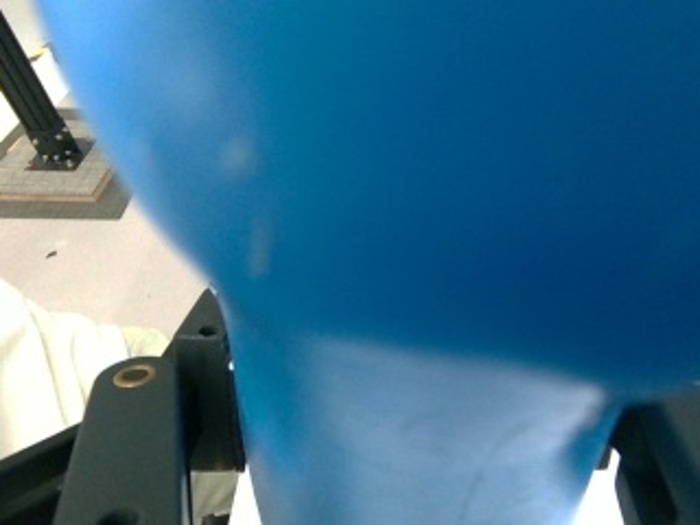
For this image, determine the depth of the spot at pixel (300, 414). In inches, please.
~3 in.
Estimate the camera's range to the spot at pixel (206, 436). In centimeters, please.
~8 cm.
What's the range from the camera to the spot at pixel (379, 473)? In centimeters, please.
~7 cm.
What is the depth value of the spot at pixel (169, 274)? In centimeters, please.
~116 cm.
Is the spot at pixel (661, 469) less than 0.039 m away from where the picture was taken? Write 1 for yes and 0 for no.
0
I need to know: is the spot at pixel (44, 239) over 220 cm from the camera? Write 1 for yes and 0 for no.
0
